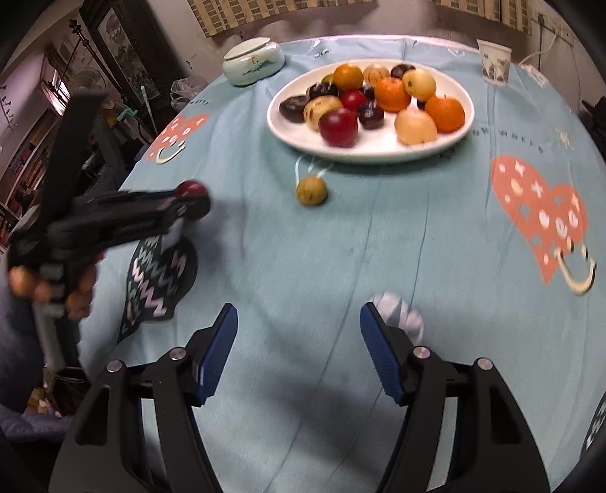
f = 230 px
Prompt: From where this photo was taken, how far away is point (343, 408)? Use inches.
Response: 5.0

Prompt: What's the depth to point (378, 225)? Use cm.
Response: 17.8

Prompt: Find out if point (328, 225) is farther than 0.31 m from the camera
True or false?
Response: False

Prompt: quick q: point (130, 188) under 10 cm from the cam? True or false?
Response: False

